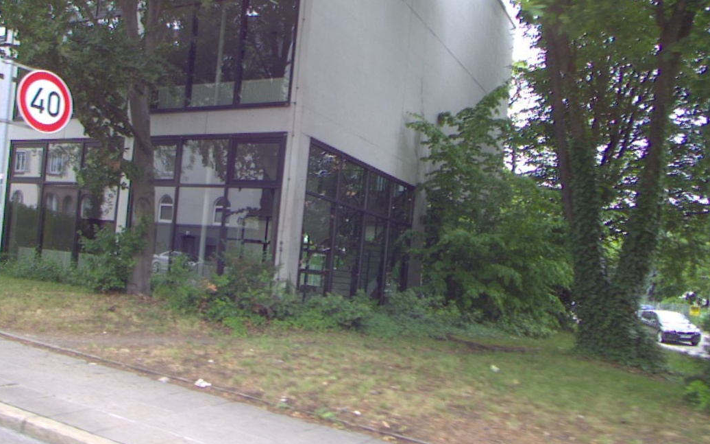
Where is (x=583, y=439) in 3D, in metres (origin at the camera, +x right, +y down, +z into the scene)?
(1.96, 1.82, 6.02)

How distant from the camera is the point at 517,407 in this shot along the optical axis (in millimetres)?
6888

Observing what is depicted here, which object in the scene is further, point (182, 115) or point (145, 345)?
point (182, 115)

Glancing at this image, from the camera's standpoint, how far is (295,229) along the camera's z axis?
1383cm

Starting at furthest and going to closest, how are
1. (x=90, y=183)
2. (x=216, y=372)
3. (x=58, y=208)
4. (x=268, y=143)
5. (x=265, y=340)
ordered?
(x=58, y=208) > (x=268, y=143) > (x=90, y=183) > (x=265, y=340) > (x=216, y=372)

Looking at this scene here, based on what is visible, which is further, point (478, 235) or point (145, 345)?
point (478, 235)

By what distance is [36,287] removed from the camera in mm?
12745

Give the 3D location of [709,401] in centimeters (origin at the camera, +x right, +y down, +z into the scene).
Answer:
(387, 192, 787)

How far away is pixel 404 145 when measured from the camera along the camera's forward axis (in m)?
19.0

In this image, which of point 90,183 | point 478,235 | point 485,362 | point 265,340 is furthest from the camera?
point 478,235

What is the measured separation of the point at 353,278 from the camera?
20229mm

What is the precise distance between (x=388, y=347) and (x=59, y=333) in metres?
4.91

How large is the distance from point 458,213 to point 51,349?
13.2 meters

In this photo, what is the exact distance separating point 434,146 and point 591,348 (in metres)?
7.13

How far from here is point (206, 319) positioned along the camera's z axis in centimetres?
1054

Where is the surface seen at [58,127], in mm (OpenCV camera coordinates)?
(-3005, -931, 6628)

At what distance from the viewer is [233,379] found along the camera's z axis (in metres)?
7.08

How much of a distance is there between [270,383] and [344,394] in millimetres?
794

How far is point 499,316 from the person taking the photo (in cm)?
1782

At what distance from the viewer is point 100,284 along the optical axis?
39.8 feet

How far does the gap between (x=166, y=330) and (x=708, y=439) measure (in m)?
6.49

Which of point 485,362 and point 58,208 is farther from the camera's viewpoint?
point 58,208

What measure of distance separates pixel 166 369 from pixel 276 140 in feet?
24.8
